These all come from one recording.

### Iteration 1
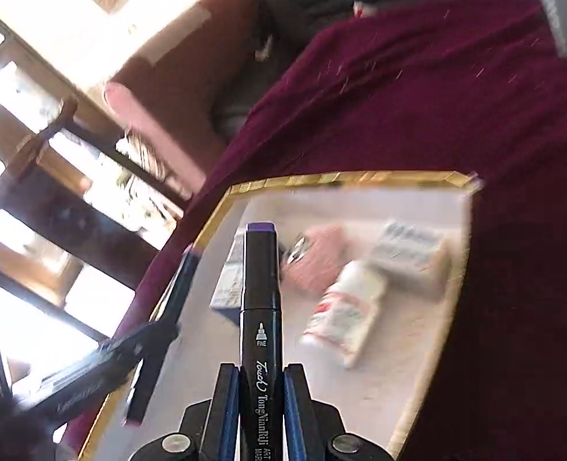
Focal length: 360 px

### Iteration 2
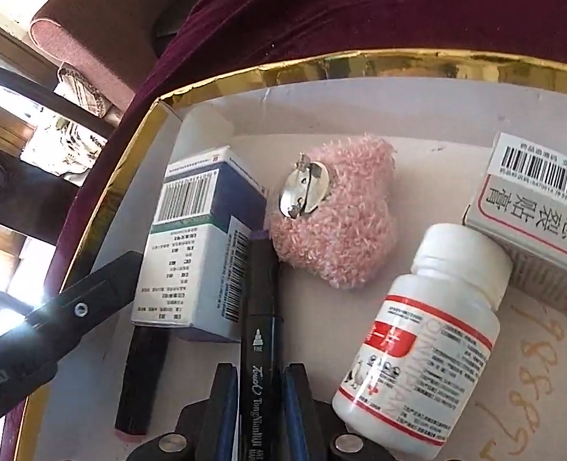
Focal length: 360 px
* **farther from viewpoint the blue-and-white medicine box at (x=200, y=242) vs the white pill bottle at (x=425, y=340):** The blue-and-white medicine box.
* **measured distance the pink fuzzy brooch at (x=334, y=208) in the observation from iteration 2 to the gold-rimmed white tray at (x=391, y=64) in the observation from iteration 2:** 6.3 cm.
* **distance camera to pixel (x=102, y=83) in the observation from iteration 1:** 254.6 cm.
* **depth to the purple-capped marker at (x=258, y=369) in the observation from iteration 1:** 11.1 cm.
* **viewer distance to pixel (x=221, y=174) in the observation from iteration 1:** 44.5 cm.
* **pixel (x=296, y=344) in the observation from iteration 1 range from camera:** 24.1 cm.
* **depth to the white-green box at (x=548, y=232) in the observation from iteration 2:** 7.4 cm.
